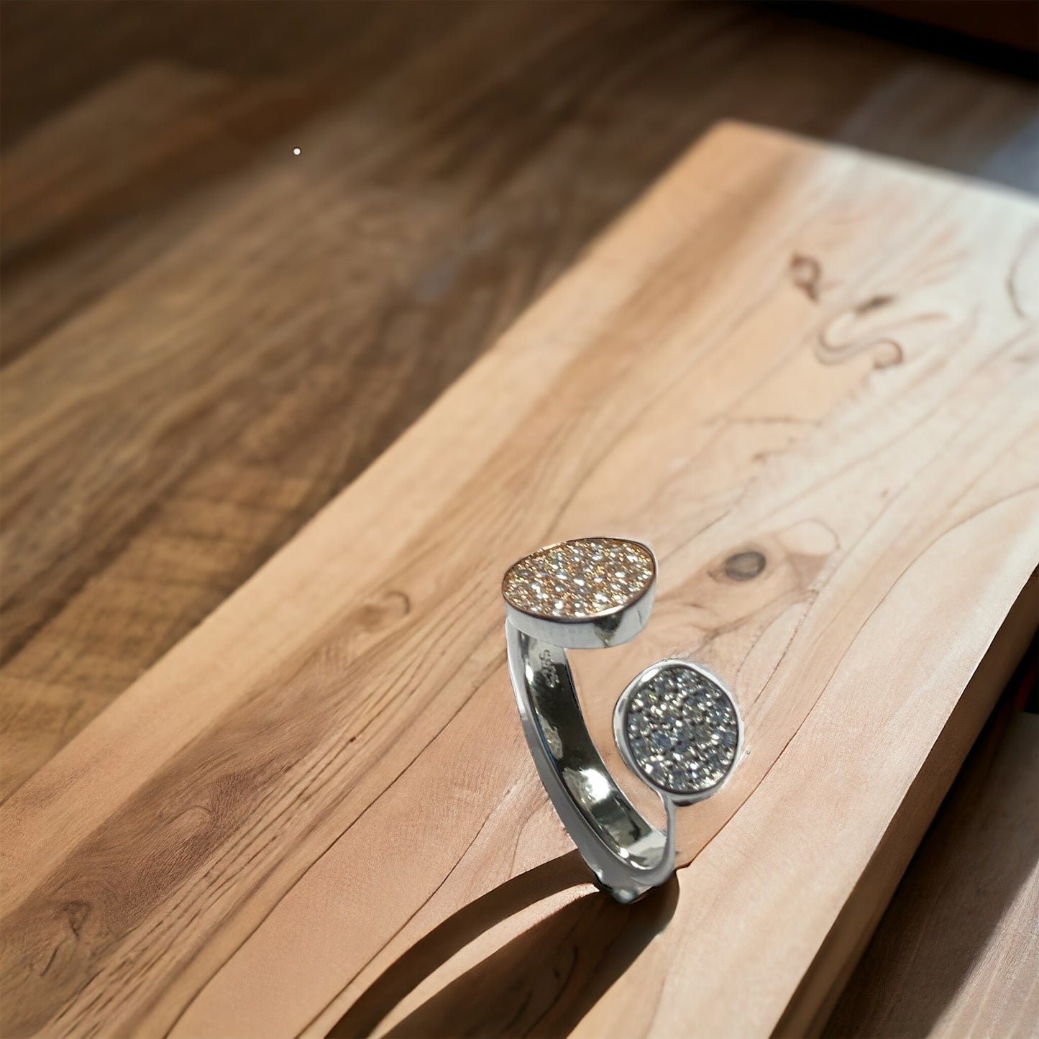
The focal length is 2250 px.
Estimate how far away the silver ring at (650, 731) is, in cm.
15.5
